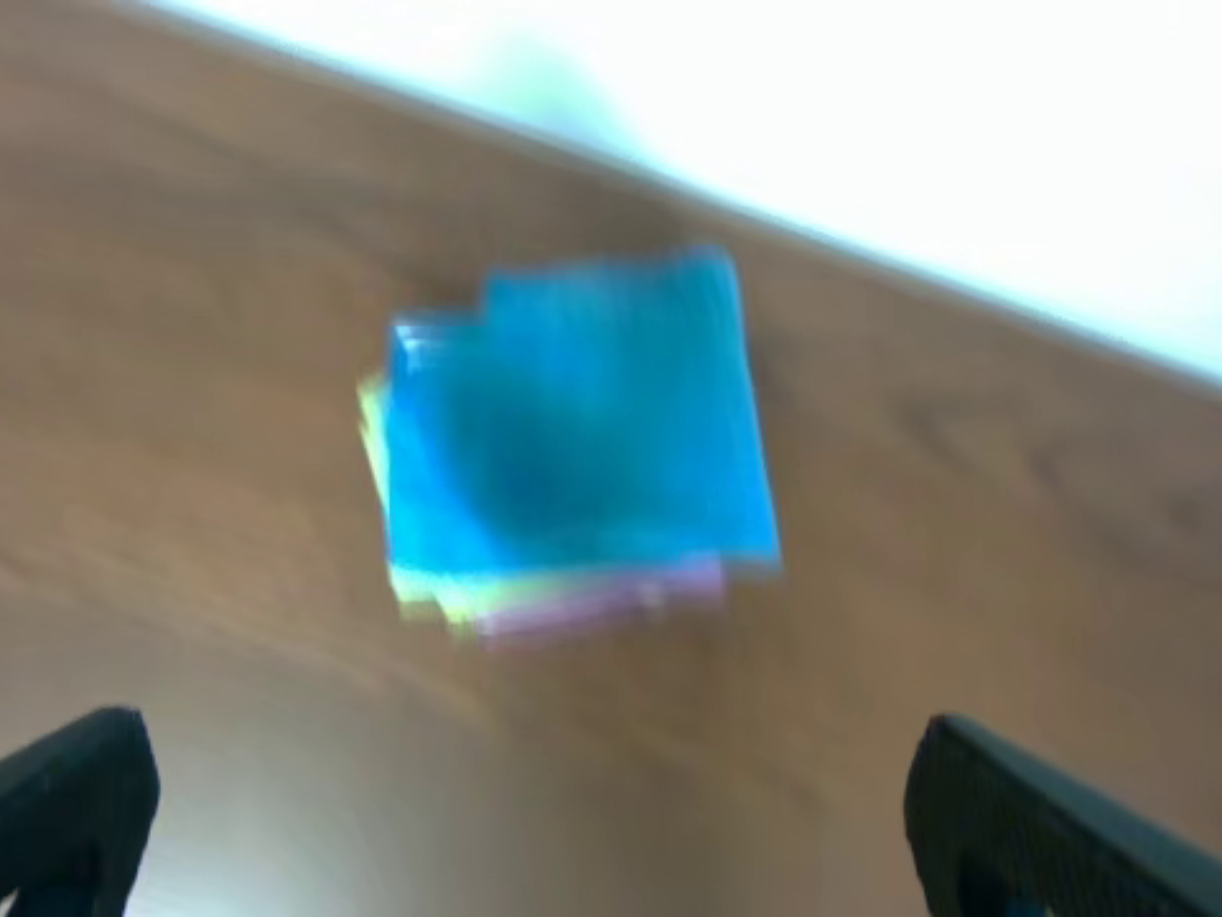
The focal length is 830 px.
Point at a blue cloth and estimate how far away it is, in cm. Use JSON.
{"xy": [571, 403], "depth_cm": 34.8}
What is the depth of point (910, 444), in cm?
52.1
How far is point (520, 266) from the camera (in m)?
0.507
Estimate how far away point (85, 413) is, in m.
0.435
